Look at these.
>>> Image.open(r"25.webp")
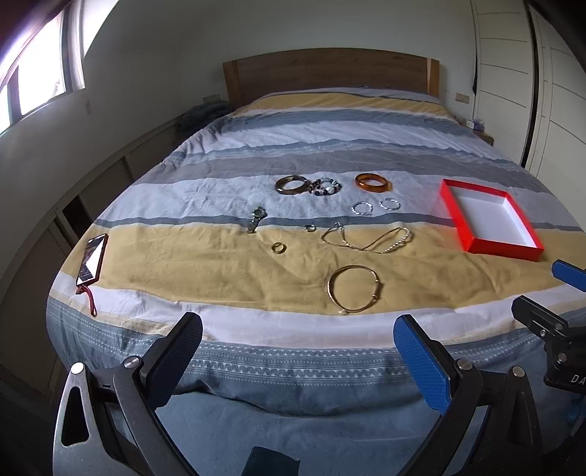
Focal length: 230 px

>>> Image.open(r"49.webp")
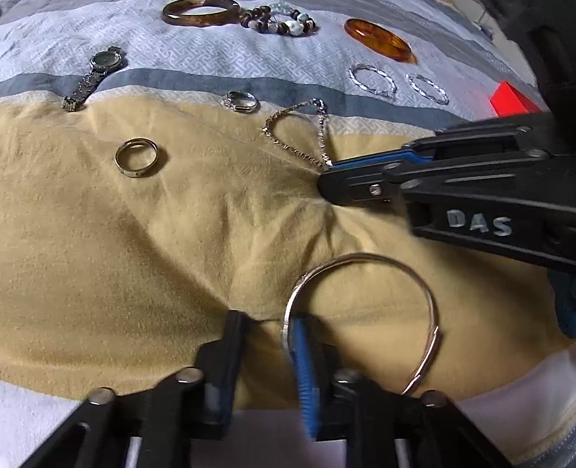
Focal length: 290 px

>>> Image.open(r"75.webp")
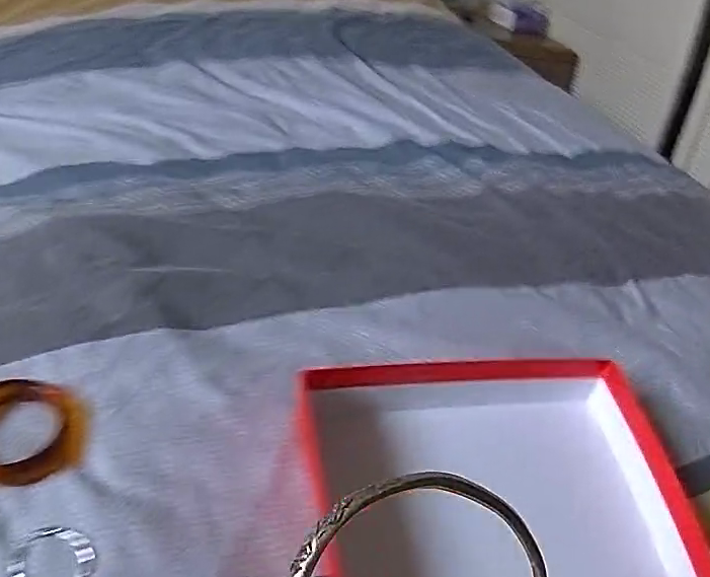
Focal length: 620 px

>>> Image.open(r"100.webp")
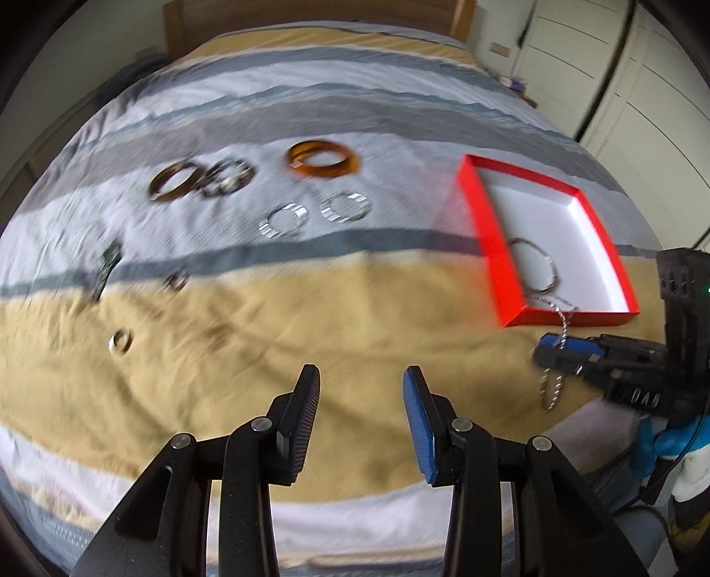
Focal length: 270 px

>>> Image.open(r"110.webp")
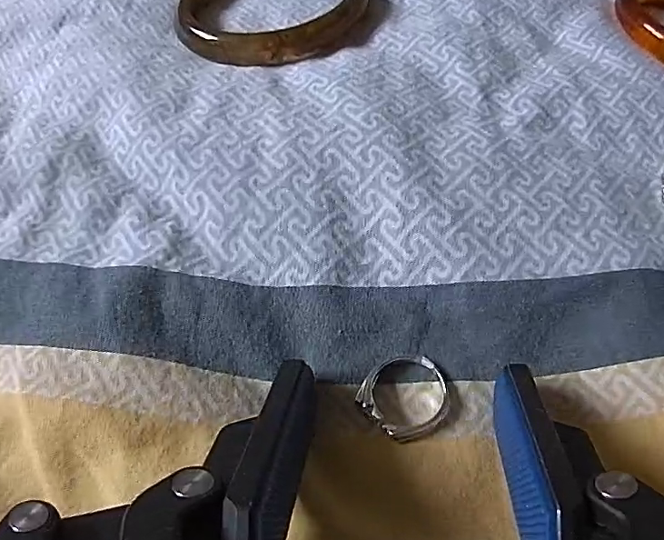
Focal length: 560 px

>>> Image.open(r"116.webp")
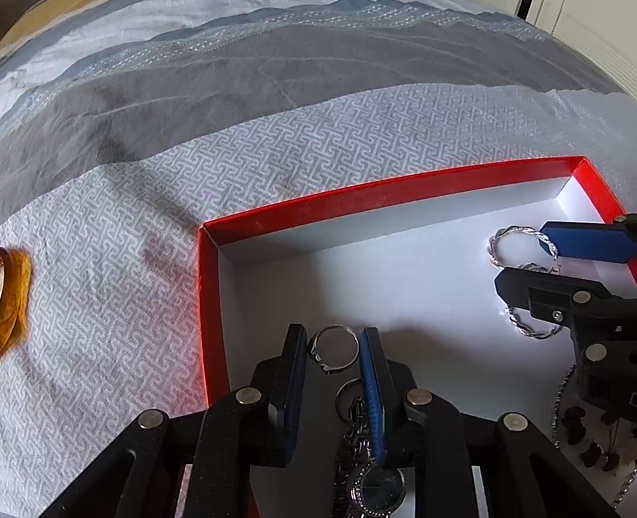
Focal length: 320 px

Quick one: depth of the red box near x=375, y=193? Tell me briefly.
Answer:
The camera sees the red box near x=375, y=193 at a depth of 4.5 inches.
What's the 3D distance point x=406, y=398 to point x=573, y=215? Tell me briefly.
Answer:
The vector from point x=406, y=398 to point x=573, y=215 has a length of 6.3 inches.
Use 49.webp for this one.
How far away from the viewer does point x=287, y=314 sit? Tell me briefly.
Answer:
The z-distance from the camera to point x=287, y=314 is 4.1 inches.
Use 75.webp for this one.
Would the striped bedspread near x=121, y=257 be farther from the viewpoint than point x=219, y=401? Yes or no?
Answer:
Yes
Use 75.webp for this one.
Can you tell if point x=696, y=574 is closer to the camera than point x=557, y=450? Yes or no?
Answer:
Yes
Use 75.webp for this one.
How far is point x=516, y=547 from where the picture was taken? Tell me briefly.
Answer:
In camera coordinates, point x=516, y=547 has a depth of 12.1 inches.
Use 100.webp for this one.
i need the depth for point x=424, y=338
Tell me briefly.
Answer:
The z-distance from the camera to point x=424, y=338 is 7.3 inches.
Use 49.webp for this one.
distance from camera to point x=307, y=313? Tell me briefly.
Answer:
The distance between the lens and point x=307, y=313 is 4.1 inches.
